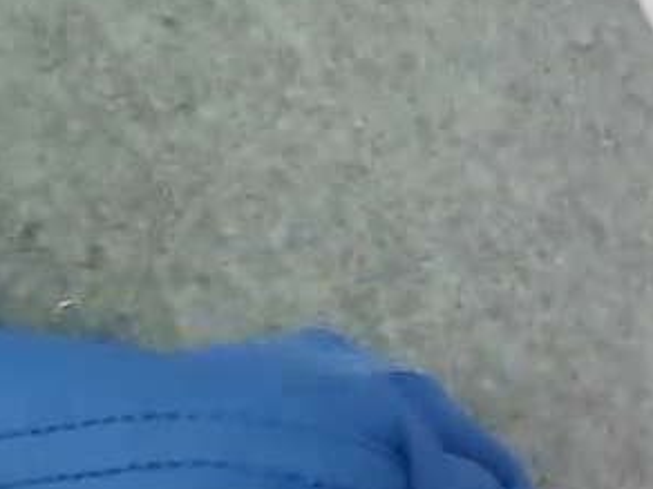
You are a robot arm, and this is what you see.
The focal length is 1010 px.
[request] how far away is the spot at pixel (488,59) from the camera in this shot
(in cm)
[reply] 41.0 centimetres
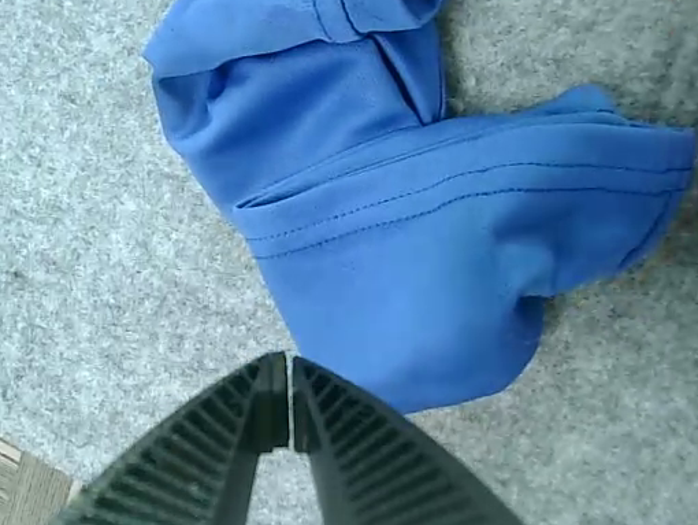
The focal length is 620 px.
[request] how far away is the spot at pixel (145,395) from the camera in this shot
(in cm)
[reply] 26.3 centimetres
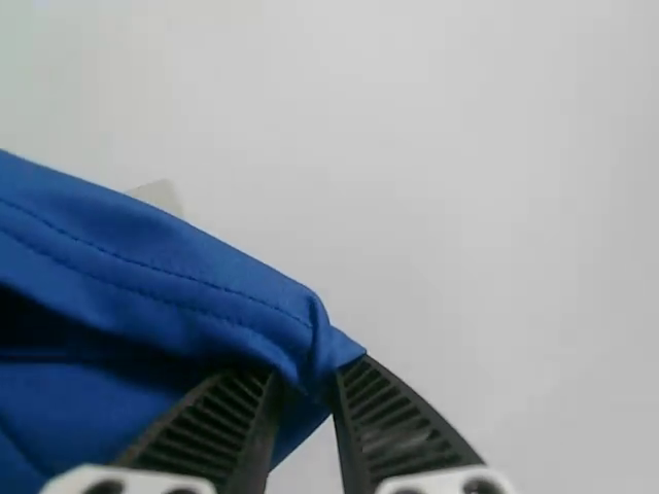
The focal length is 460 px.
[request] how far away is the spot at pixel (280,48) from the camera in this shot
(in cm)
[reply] 22.2 centimetres
